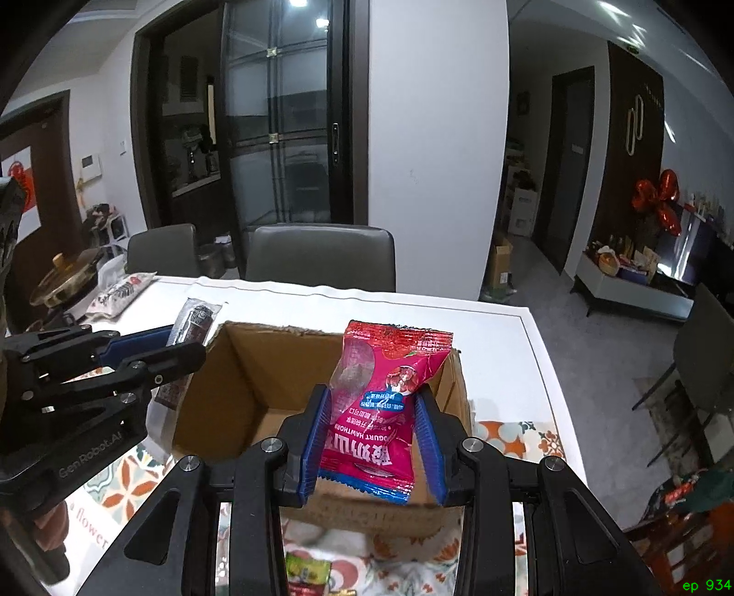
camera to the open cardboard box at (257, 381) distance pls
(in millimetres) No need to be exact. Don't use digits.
Three hundred sixteen millimetres

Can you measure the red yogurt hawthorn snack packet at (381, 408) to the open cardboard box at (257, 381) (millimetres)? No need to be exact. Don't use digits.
Two hundred fifty-nine millimetres

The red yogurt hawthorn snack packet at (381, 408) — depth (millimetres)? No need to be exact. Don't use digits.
One hundred three millimetres

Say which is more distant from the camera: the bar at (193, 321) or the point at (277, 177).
The point at (277, 177)

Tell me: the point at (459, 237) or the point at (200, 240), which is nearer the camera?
The point at (459, 237)

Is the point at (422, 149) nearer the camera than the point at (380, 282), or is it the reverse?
The point at (380, 282)

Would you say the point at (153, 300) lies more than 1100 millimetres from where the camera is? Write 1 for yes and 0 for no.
0

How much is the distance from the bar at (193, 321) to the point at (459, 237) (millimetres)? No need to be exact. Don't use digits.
One thousand two hundred ninety-seven millimetres

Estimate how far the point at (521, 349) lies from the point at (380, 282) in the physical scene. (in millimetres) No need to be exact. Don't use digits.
Three hundred thirty-two millimetres

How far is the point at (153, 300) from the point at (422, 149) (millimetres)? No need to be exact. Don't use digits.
One thousand one hundred forty-four millimetres

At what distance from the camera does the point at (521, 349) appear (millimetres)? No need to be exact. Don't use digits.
Four hundred sixty-one millimetres

